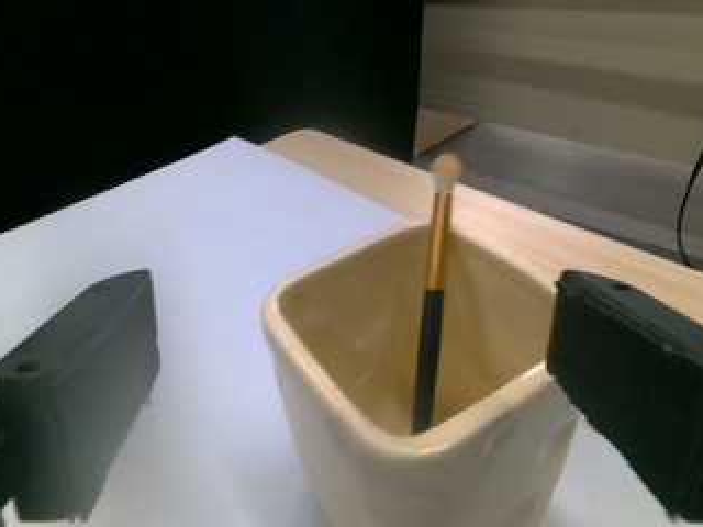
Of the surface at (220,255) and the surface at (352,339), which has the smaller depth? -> The surface at (352,339)
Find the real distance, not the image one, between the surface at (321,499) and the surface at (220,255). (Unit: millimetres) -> ~221 millimeters
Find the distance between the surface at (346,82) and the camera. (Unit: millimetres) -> ~1071 millimeters
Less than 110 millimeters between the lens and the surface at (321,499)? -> Nope
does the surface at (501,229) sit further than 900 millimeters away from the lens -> Nope
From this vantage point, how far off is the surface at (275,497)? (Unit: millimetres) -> ~215 millimeters
